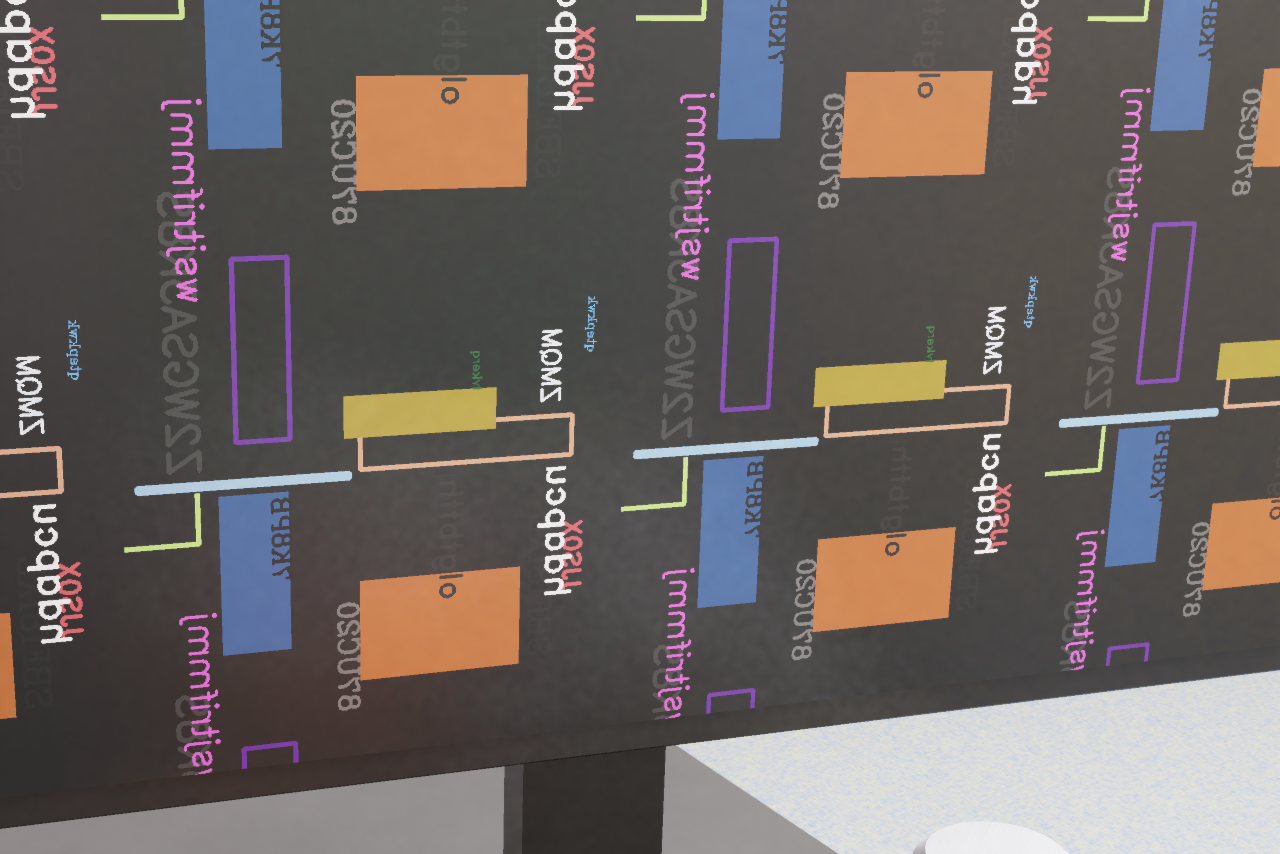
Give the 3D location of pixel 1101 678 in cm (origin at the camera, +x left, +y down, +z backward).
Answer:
(-18.2, 9.9, -79.2)

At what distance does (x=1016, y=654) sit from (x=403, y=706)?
241 mm

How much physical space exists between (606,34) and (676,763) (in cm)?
44.6

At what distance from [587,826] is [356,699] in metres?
0.11

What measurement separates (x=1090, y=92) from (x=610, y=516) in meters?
0.23

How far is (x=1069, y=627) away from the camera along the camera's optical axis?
0.78 metres

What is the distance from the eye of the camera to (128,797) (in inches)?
26.40

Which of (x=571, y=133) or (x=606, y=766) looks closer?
(x=571, y=133)

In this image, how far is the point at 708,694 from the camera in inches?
28.88

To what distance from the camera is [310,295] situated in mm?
643

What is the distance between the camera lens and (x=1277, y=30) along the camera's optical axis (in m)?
0.73

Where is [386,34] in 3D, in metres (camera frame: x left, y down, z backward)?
(0.079, -0.123, -0.627)

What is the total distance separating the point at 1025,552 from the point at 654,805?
0.17 metres

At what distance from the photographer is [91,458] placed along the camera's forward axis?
634 millimetres

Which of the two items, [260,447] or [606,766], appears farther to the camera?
[606,766]

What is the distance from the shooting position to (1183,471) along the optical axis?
2.547ft

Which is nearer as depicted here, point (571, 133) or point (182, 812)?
point (571, 133)

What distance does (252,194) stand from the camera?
0.63m

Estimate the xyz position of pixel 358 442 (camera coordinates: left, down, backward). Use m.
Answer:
(0.093, 0.005, -0.662)

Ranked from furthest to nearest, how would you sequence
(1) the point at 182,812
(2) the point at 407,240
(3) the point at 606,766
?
(1) the point at 182,812, (3) the point at 606,766, (2) the point at 407,240

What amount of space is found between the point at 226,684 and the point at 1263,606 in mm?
413

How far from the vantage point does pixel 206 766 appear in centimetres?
67.6

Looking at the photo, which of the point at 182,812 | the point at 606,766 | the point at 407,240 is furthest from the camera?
the point at 182,812
